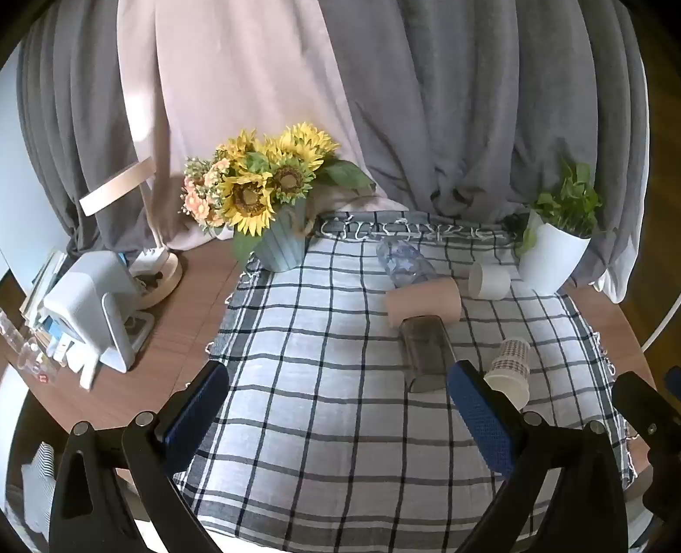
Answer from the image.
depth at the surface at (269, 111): 18 inches
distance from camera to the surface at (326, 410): 12 inches
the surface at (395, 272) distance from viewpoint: 18 inches
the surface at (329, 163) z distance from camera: 19 inches
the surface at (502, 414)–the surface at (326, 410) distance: 11 inches
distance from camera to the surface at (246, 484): 9 inches
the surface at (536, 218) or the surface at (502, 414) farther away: The surface at (536, 218)
